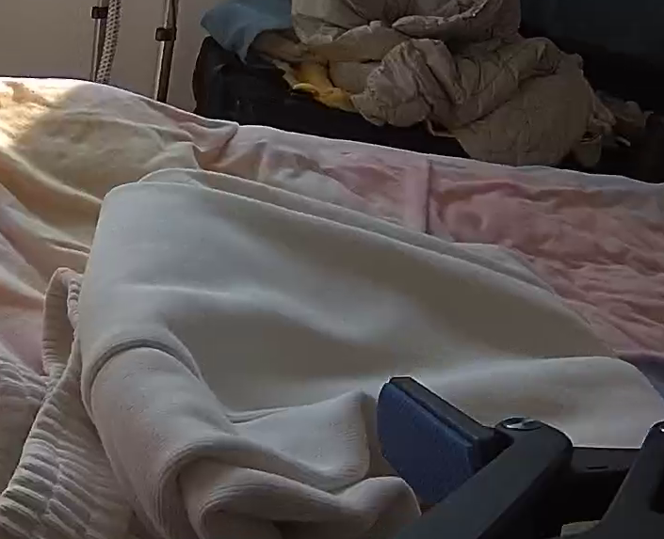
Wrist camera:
### What's the distance to the surface at 69,160 from the camera position?
1.5ft

### Quick one: depth of the surface at 12,143?
1.5ft

### I'd like the distance from the camera to the surface at 149,4.
5.2ft

### I need the actual distance from the surface at 48,62 to the surface at 565,2, not the on-screen one.
4.6ft

### How much greater is the camera distance to the surface at 565,2 than to the surface at 564,143?
1.4ft

### Please give distance of the surface at 149,4 from the surface at 69,160.
4.2ft

### I'd like the distance from the camera to the surface at 22,24.
5.0ft

